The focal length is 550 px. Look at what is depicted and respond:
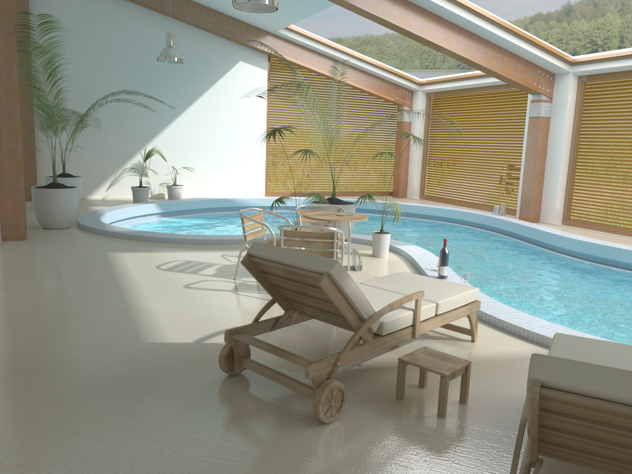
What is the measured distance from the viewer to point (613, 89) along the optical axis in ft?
34.5

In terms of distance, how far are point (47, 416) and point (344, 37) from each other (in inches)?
790

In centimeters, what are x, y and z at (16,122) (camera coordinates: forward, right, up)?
(731, -399, 153)

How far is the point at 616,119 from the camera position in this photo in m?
10.5

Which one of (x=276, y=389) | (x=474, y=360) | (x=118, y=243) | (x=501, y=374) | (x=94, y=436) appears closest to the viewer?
(x=94, y=436)

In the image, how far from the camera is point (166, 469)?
246 cm

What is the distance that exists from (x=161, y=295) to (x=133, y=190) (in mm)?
7660

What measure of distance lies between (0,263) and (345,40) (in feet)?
56.6

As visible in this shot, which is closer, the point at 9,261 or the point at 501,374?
the point at 501,374

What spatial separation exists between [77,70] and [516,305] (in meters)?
10.7

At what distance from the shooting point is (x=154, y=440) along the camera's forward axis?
269 cm

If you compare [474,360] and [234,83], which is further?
[234,83]

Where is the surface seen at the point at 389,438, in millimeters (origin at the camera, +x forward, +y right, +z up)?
(2795, 374, -1029)

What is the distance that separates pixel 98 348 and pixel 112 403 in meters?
0.88

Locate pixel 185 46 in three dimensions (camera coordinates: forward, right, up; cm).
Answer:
(1310, -312, 456)

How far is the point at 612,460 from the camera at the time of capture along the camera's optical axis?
185cm

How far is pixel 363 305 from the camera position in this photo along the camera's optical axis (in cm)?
311

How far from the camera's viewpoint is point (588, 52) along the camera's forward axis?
17.3 meters

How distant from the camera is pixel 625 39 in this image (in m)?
16.6

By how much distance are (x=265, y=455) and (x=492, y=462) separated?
1085 millimetres

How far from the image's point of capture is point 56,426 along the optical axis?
2791 mm

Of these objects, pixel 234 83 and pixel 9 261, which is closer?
pixel 9 261

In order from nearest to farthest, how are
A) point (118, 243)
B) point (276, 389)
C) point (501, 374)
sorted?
point (276, 389) → point (501, 374) → point (118, 243)
